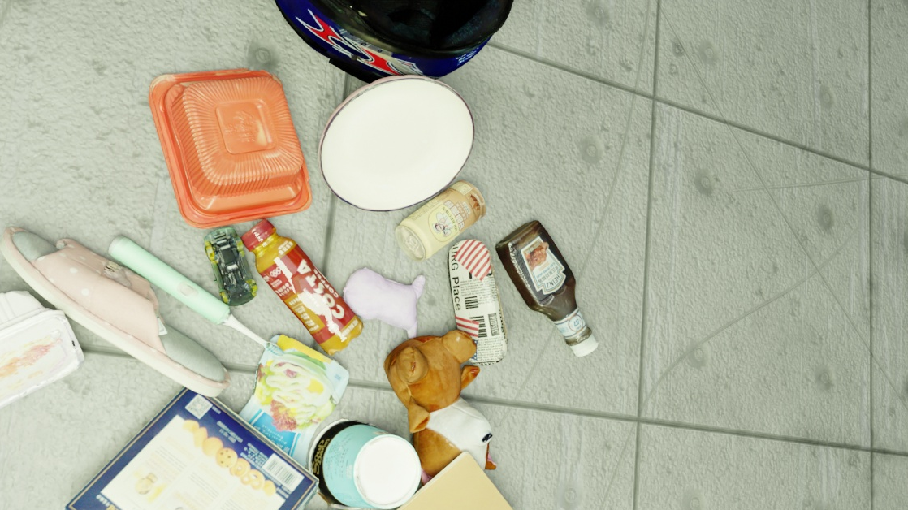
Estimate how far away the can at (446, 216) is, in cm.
95.8
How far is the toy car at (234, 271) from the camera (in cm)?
85.5
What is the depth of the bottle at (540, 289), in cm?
102.2
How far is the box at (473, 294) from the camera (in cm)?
95.1
